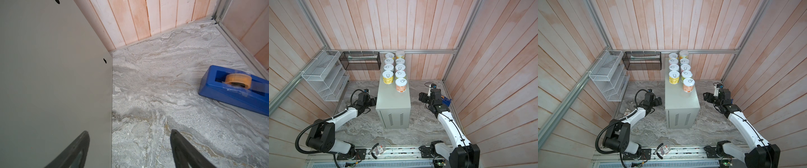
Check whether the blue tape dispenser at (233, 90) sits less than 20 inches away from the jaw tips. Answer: Yes.
